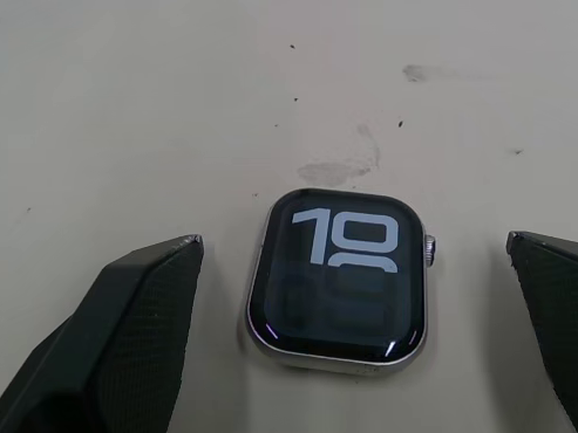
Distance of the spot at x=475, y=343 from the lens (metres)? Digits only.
0.094
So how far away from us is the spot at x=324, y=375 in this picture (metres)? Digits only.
0.092
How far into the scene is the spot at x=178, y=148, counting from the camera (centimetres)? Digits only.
12.8
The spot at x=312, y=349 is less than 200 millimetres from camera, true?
Yes
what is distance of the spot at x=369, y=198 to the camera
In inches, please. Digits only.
4.3
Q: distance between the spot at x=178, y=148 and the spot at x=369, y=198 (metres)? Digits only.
0.055
